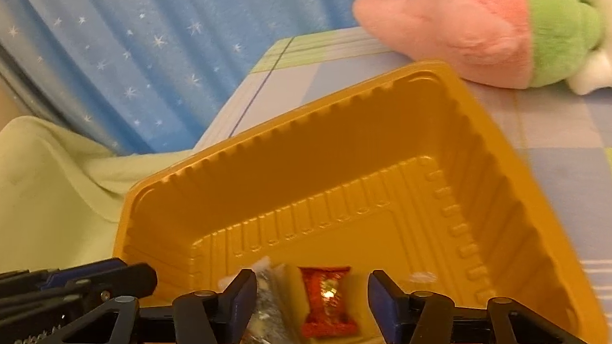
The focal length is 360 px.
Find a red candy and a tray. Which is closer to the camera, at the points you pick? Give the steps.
Red candy: pixel (327, 306), depth ≈ 21.2 cm
Tray: pixel (361, 109), depth ≈ 24.8 cm
Compare the depths: 21.2 < 24.8
Answer: red candy
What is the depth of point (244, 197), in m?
0.290
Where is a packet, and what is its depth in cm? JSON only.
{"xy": [267, 328], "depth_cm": 21.1}
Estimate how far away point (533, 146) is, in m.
0.248
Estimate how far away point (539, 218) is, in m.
0.144
